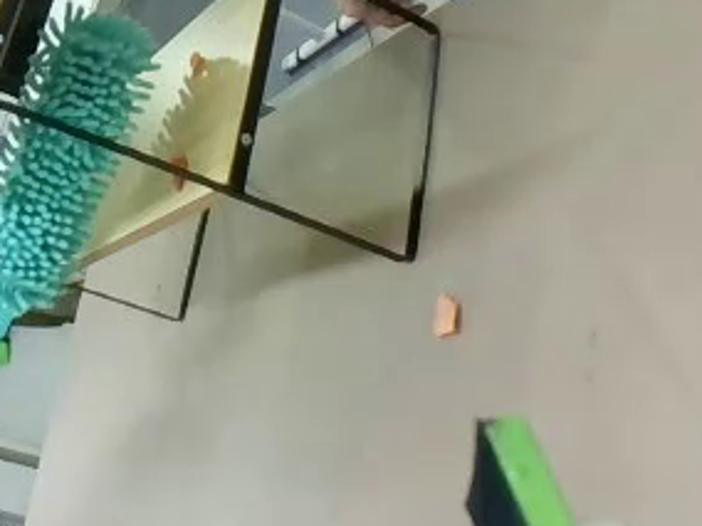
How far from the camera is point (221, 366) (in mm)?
865

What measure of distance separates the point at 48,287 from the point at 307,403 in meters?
0.247

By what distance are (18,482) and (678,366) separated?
10.253ft

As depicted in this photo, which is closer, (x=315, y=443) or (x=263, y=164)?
(x=315, y=443)

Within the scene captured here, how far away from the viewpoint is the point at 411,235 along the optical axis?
2.209ft

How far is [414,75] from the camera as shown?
73.7cm

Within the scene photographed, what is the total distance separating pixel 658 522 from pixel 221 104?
40.8cm

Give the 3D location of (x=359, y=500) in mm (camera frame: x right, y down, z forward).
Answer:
(10, 169, 622)

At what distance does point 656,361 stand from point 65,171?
1.647ft

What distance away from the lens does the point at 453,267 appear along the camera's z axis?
2.037ft

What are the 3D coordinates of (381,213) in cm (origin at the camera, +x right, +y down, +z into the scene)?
(2.6, -4.0, 71.9)

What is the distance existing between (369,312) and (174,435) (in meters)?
0.316

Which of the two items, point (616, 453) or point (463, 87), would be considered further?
point (463, 87)

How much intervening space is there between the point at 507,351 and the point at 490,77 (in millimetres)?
215

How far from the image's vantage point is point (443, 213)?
64.9cm

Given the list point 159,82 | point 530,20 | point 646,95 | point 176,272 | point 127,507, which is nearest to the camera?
point 646,95

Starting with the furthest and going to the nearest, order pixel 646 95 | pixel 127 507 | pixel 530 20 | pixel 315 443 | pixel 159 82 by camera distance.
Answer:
pixel 127 507 > pixel 159 82 > pixel 315 443 > pixel 530 20 > pixel 646 95

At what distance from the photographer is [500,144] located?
2.026ft

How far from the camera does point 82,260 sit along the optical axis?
2.583 ft

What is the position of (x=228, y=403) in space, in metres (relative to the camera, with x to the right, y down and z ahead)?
(-0.113, 0.134, 0.826)

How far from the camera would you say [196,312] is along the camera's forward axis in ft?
3.130

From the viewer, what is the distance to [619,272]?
49.5 cm

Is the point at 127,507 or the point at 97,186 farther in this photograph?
the point at 127,507
